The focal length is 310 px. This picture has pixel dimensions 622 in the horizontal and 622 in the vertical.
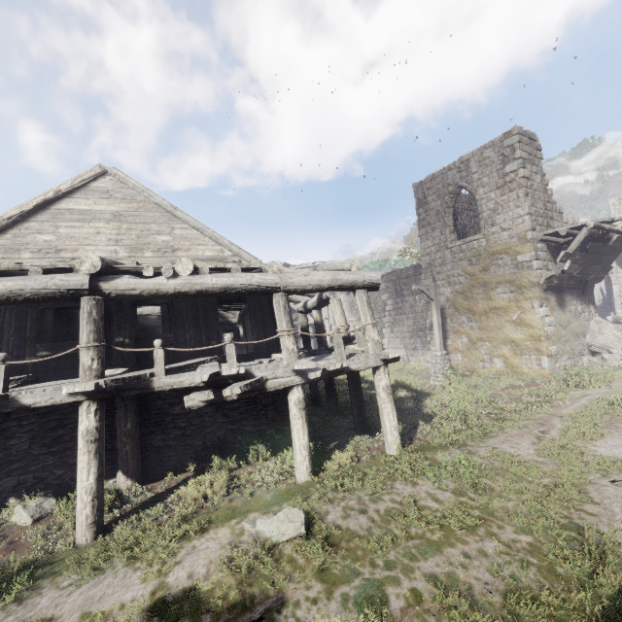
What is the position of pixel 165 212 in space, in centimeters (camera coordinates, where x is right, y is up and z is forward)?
(-450, 306, 963)

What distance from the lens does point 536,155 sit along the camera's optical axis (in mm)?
14758

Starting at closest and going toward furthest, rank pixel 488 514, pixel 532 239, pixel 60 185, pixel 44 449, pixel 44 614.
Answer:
pixel 44 614 → pixel 488 514 → pixel 44 449 → pixel 60 185 → pixel 532 239

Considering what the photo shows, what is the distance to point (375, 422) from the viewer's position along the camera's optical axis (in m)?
10.6

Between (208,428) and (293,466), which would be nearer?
(293,466)

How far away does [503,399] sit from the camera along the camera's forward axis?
11648 mm

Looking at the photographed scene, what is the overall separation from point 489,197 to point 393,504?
14970mm

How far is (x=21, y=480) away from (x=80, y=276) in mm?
5081

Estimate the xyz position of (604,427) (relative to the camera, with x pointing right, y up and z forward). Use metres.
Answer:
(7.49, -2.96, 7.93)

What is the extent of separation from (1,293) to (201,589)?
6425 millimetres

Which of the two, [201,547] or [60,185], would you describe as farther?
[60,185]

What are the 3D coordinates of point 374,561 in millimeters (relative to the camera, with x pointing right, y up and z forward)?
(901, -3543, 4402)

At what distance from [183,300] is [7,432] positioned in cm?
502

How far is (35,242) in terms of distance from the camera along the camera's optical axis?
8.57 metres

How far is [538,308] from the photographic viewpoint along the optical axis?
44.5 feet

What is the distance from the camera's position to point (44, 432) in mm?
7562

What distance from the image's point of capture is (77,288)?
21.1 feet

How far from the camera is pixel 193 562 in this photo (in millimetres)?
4688

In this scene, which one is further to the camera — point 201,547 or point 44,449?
point 44,449

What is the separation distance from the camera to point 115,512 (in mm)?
6699

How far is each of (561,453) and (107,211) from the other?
13115 millimetres

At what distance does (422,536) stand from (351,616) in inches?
69.7

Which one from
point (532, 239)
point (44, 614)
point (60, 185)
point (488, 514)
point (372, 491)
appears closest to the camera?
point (44, 614)
